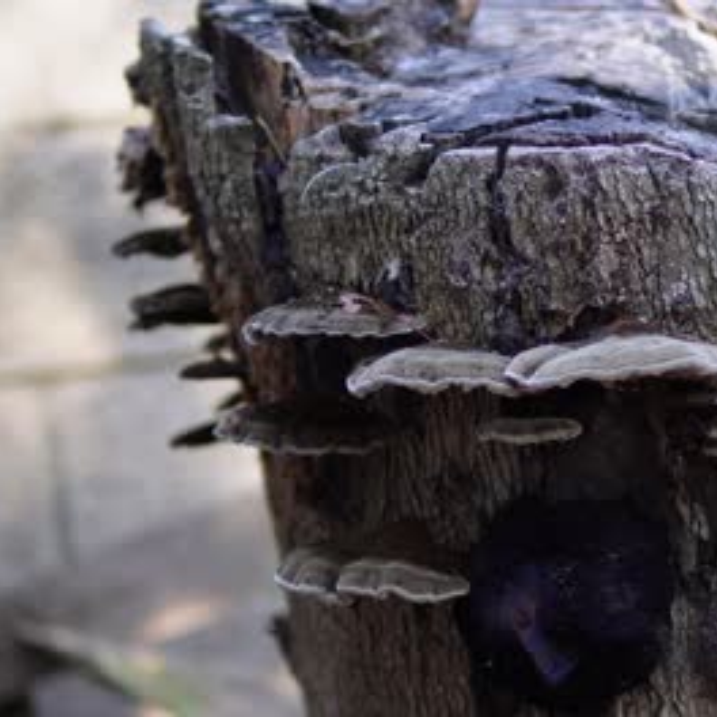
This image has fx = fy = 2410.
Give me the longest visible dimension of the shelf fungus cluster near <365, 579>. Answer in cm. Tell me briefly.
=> In real life, the shelf fungus cluster near <365, 579> is about 5.0 centimeters long.
